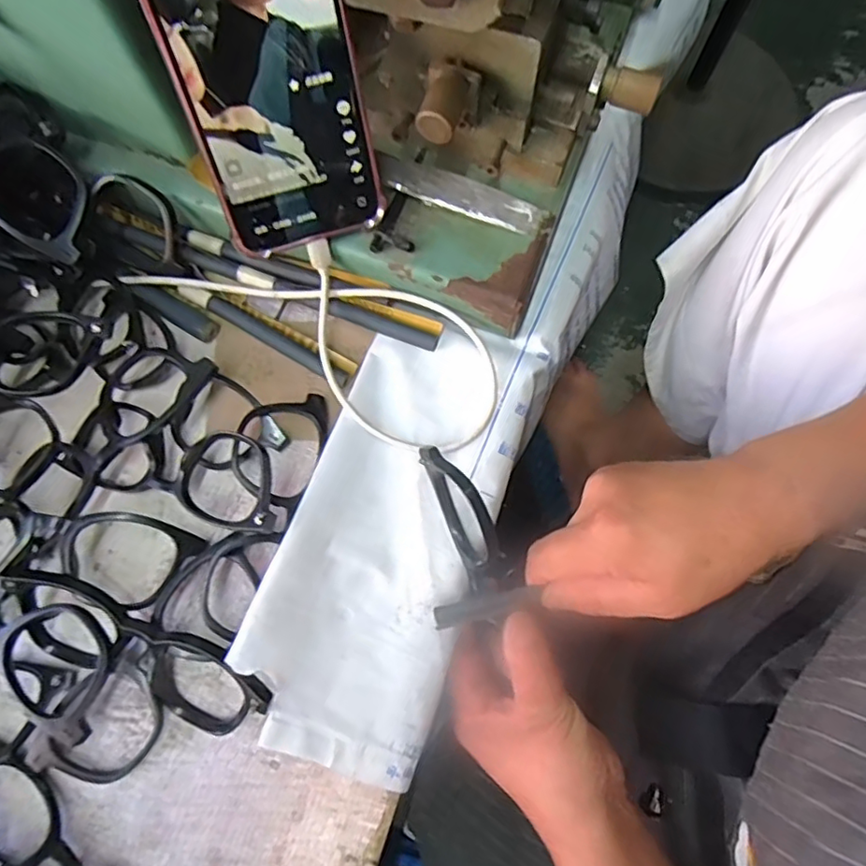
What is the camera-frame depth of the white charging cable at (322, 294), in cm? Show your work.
Edge pixels: (168, 277), (454, 452)
Real span parallel to the image plane ≈ 18.5 cm
Span in the image = √((454 − 168)² + (452 − 277)²) = 335 px
Focal length ≈ 590 px
Distance = focal length × real span ÷ span in the image = 590 × 18.5 ÷ 335 = 32.6 cm
